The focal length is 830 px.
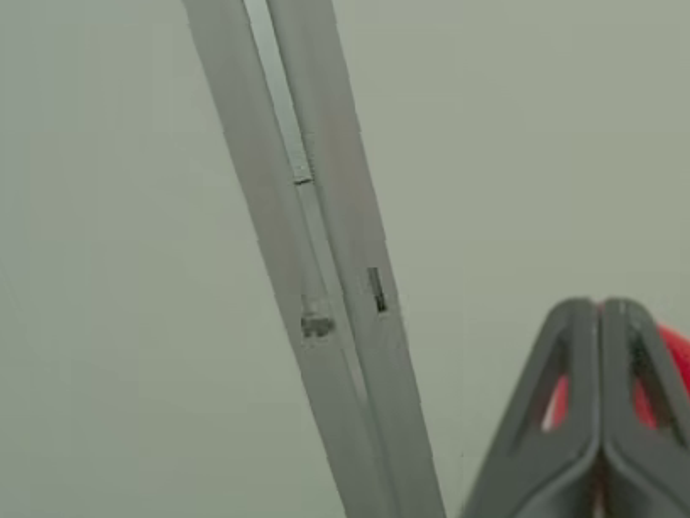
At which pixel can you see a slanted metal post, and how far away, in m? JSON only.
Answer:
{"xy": [284, 209], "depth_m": 0.564}

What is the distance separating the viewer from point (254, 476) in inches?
24.15

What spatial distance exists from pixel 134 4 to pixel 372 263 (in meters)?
0.215

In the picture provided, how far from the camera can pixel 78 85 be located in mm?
510

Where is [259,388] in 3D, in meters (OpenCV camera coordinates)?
(-0.055, 0.088, 0.595)

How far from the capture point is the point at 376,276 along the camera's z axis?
59.8cm

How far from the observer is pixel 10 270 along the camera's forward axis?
0.529 metres

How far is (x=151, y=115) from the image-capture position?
1.724 ft

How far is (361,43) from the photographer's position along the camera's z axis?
0.545 meters

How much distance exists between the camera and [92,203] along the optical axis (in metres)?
0.531

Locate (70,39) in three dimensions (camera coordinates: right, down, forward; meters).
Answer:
(-0.144, -0.119, 0.503)

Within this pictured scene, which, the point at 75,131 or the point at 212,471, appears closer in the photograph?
the point at 75,131

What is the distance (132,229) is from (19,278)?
0.216 feet

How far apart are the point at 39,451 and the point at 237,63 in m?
0.267

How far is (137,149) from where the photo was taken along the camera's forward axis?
0.529 metres

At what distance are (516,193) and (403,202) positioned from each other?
8.9 centimetres
